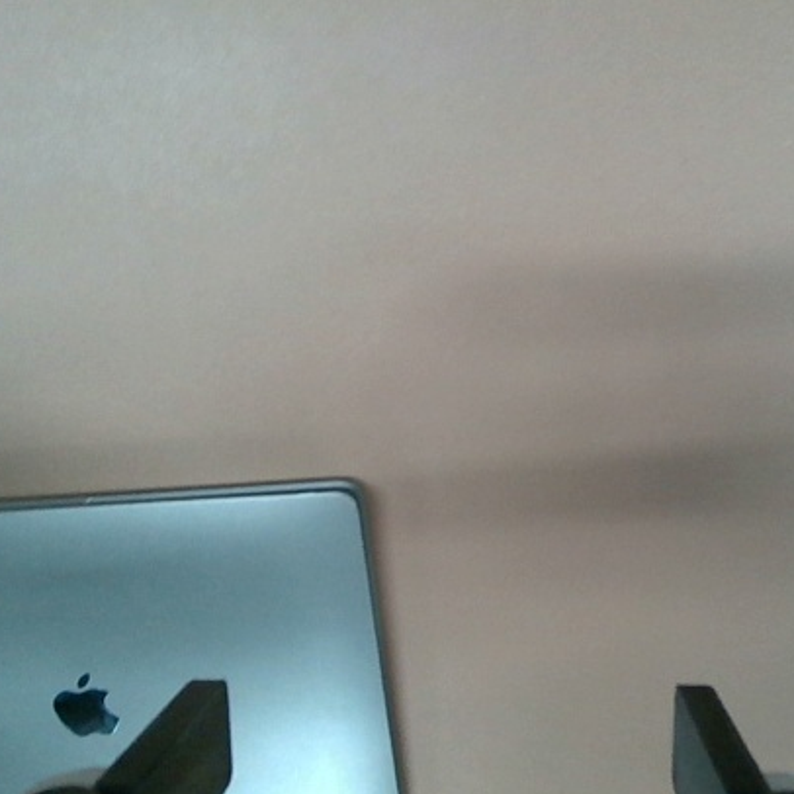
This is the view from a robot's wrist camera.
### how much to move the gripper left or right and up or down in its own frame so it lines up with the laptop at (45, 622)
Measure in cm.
Left 21.1 centimetres, then down 5.8 centimetres.

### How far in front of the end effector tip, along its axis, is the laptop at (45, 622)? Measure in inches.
7.7 inches.

